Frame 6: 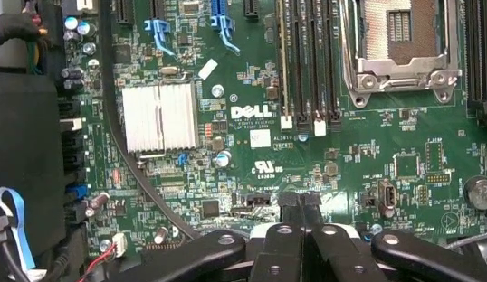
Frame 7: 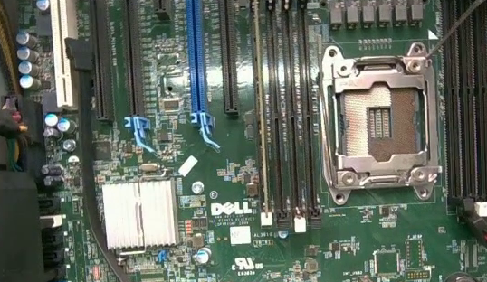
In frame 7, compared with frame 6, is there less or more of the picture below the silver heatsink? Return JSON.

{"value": "less"}

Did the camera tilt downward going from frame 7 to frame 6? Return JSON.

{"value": "yes"}

